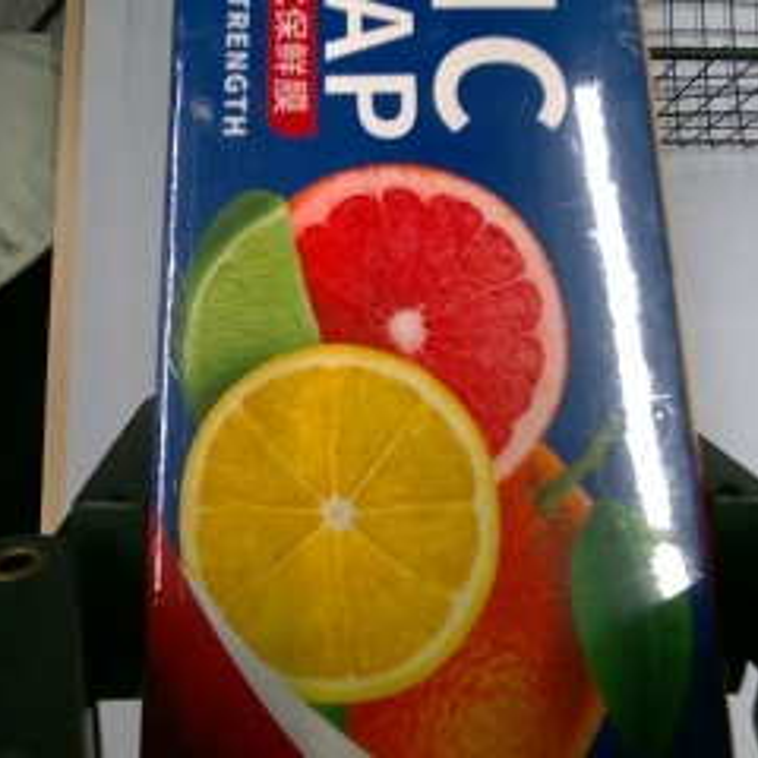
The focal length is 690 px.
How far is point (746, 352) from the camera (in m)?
0.273
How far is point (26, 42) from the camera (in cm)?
38.7
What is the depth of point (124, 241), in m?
0.286
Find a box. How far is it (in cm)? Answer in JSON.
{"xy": [431, 595], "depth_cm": 7.0}
